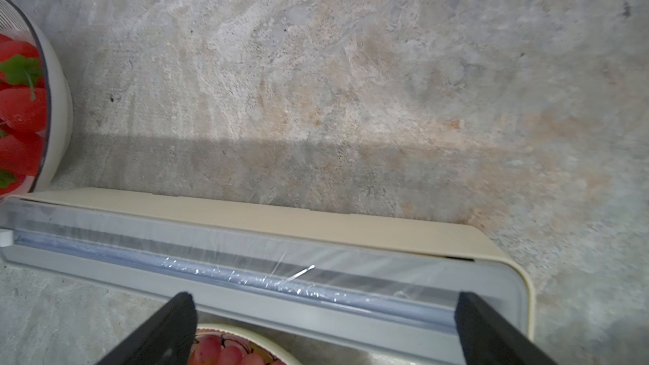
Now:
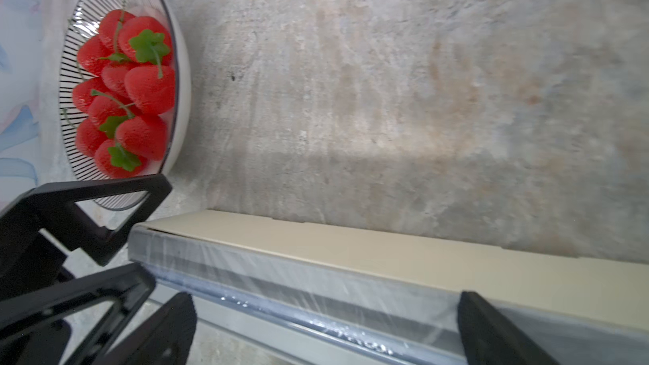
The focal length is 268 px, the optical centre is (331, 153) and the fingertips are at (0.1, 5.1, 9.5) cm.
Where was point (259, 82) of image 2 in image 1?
[134, 104]
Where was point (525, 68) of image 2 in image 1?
[312, 101]
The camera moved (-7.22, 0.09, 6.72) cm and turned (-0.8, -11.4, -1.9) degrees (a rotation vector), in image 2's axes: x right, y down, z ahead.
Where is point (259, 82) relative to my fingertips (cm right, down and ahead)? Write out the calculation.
Same point in image 1: (134, 104)
Lens distortion: small
With the camera's turn undone = (134, 104) rotated by (0.8, 11.4, 1.9) degrees = (208, 101)
Shift in x = 208 - 259 = -51 px
Pixels from centre = 208 - 331 = -123 px
Depth = (focal length * move right - pixels from centre * move ahead) / shift = (268 * (-7.22) - (-123) * 6.72) / (-51) = (-1934.96 - (-826.56)) / (-51) = -1108.4 / (-51) = 21.7 cm
Right of the camera: about -5.8 cm
Down from the camera: about -5.4 cm
From the fingertips = (right, down, depth) - fingertips = (-5.8, -5.4, 21.7) - (0.1, 5.1, 9.5) = (-5.9, -10.5, 12.2) cm
If I closed now, would that point be between the fingertips? no
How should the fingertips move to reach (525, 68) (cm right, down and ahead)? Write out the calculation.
Same point in image 1: (312, 101)
Lens distortion: small
With the camera's turn undone = (312, 101) rotated by (0.8, 11.4, 1.9) degrees = (367, 97)
Shift in x = 367 - 525 = -158 px
Pixels from centre = 367 - 331 = 36 px
Depth = (focal length * move right - pixels from centre * move ahead) / shift = (268 * (-7.22) - 36 * 6.72) / (-158) = (-1934.96 - 241.92) / (-158) = -2176.88 / (-158) = 13.8 cm
Right of the camera: about 10.1 cm
Down from the camera: about -4.1 cm
From the fingertips = (right, down, depth) - fingertips = (10.1, -4.1, 13.8) - (0.1, 5.1, 9.5) = (10.0, -9.2, 4.3) cm
If I closed now, would that point be between the fingertips? no
